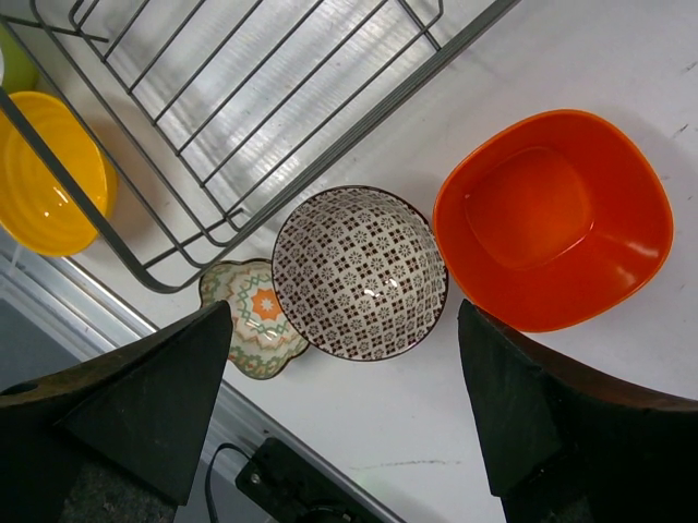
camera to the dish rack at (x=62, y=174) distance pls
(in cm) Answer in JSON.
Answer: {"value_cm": 25.1}
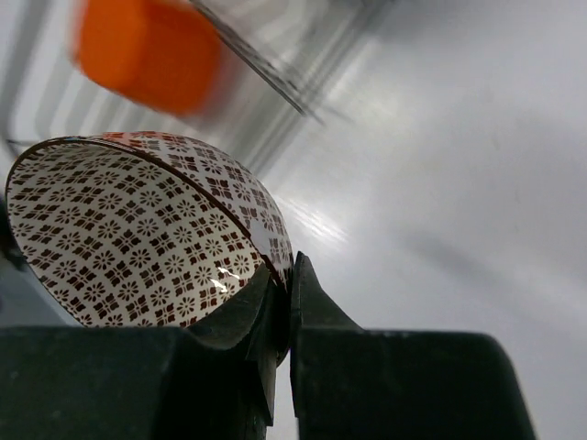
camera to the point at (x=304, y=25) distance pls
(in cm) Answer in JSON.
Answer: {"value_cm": 30.8}
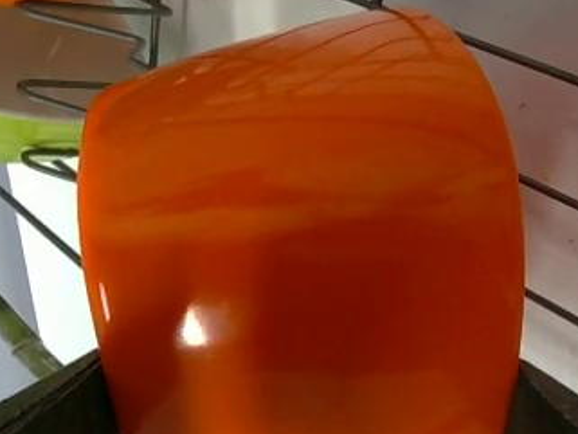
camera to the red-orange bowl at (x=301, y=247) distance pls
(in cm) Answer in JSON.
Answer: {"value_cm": 11.5}
